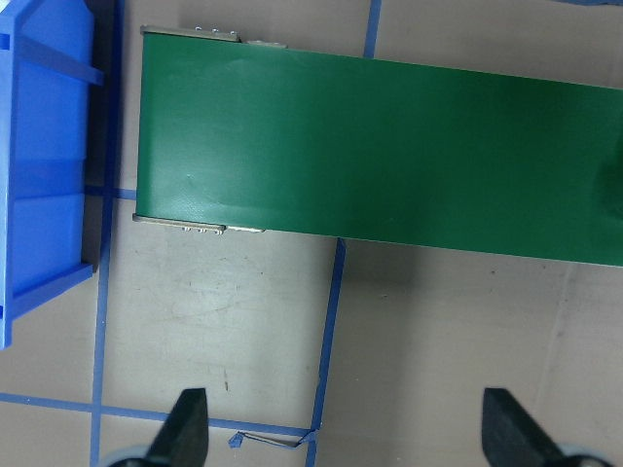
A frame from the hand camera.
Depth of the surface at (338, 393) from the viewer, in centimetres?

48.9 centimetres

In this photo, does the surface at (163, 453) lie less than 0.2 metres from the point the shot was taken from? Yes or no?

yes

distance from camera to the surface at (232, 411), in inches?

19.4 inches

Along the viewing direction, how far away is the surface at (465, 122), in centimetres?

37.8 centimetres

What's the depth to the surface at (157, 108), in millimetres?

372 millimetres

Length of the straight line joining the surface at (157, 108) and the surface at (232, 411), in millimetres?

322 millimetres

